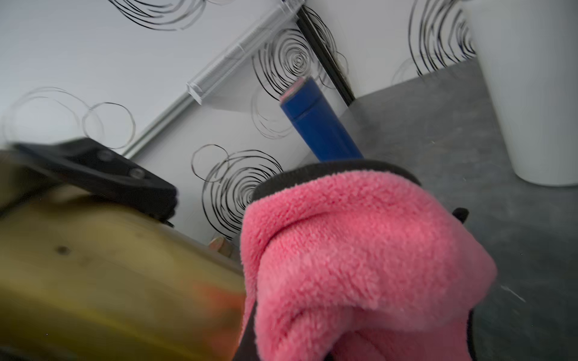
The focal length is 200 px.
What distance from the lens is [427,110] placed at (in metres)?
0.43

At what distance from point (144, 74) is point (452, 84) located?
31.07 inches

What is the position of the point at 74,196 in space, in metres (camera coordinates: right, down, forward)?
(-0.093, 0.007, 0.090)

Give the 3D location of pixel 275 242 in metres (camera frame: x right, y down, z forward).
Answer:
(-0.003, 0.020, 0.070)

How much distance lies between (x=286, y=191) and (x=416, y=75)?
73.1cm

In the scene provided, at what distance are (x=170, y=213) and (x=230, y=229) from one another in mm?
598

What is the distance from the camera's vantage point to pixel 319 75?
0.80 m

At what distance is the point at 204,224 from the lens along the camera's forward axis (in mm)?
688

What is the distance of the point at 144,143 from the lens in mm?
582

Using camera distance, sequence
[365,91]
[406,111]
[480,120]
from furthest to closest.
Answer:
[365,91]
[406,111]
[480,120]

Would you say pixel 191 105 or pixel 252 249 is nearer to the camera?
pixel 252 249

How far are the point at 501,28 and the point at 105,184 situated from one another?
0.919ft

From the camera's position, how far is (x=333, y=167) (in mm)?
66

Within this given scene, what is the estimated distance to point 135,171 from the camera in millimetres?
132

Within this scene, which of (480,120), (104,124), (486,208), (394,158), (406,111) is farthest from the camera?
(104,124)

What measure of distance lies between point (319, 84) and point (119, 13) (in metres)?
0.65

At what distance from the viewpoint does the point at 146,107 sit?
593 millimetres

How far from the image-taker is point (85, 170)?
0.09 metres

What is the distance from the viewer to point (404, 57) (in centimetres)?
59.9

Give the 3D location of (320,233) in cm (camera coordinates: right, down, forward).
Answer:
(1.1, 1.5, 6.2)

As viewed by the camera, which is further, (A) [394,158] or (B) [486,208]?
(A) [394,158]

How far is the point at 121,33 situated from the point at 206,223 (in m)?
0.56

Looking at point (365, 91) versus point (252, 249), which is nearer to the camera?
point (252, 249)
